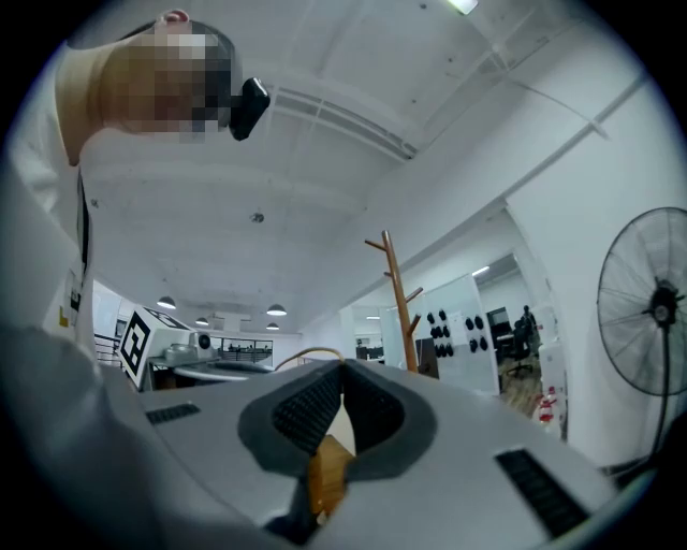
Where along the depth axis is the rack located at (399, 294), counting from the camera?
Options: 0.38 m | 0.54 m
0.54 m
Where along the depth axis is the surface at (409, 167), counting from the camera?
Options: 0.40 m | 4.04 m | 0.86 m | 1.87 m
1.87 m
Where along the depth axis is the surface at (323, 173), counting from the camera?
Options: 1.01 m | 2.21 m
2.21 m
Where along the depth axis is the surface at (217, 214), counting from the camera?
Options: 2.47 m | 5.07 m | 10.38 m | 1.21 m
2.47 m
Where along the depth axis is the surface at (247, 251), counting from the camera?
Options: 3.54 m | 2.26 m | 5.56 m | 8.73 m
3.54 m
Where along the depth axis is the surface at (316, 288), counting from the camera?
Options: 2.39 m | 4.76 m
4.76 m
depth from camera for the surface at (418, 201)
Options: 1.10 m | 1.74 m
1.74 m
